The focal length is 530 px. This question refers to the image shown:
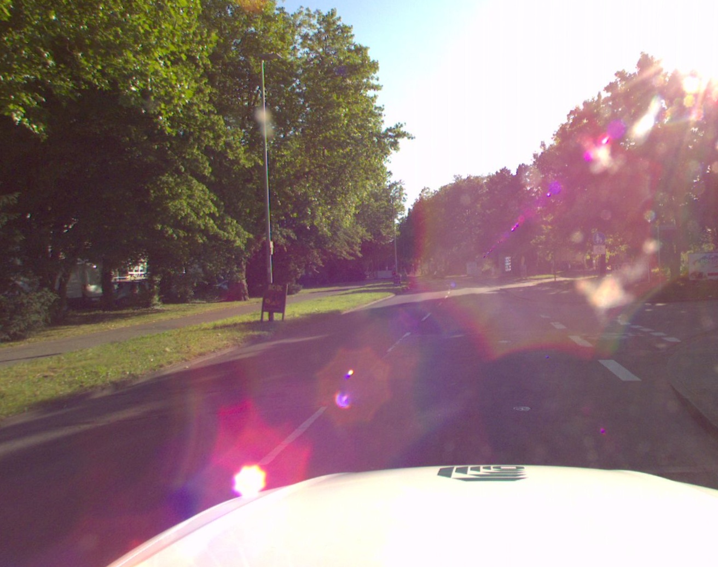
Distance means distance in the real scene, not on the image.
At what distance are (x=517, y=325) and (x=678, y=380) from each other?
7417 millimetres

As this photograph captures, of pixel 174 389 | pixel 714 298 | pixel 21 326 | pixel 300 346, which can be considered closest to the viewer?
pixel 174 389

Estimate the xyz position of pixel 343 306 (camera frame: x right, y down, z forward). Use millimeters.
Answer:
(-382, 1003, 24901)

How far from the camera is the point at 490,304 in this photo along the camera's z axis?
71.8 feet

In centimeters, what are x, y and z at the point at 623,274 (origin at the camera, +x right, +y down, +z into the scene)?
(1233, -39, 2262)

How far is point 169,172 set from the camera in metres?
20.2

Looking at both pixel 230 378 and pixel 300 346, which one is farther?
pixel 300 346

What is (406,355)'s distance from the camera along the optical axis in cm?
975

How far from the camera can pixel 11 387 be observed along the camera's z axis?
914 cm

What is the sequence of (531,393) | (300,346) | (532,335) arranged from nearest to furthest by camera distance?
(531,393) → (532,335) → (300,346)

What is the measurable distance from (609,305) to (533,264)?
147ft

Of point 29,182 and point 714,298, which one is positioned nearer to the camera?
point 714,298

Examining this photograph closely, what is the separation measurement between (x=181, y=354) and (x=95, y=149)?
1269 cm

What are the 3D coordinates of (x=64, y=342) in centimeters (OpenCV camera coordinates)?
(-746, 151, 1625)

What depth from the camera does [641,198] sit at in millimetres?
24384

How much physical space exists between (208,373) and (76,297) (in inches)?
875

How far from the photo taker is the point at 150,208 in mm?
22577

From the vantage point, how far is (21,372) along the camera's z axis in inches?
424

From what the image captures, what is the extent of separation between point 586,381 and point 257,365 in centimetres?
593

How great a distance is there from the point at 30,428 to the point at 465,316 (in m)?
12.2

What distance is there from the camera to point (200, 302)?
3757cm

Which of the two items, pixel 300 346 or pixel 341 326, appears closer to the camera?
pixel 300 346

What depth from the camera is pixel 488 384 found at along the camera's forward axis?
6822 mm
